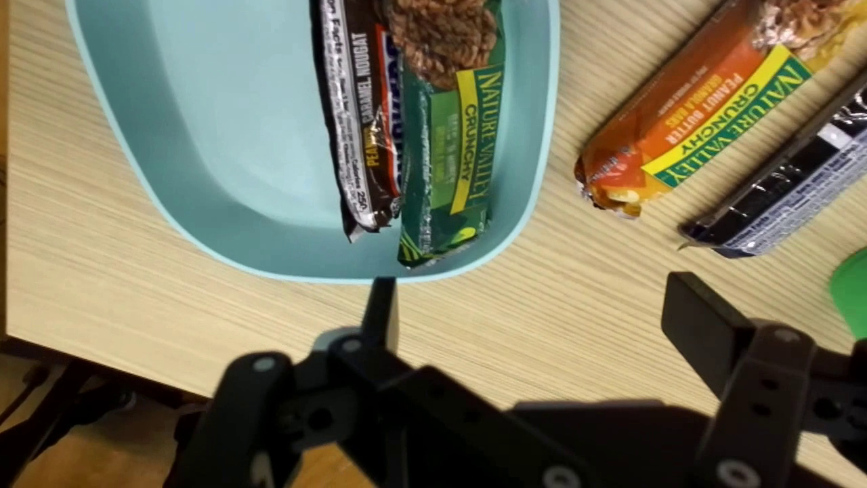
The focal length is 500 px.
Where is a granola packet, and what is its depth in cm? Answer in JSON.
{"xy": [766, 41], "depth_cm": 18.5}
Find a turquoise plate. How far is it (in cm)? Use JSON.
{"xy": [200, 63], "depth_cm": 22.6}
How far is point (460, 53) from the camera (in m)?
0.19
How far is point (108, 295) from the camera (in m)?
0.33
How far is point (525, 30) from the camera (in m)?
0.20
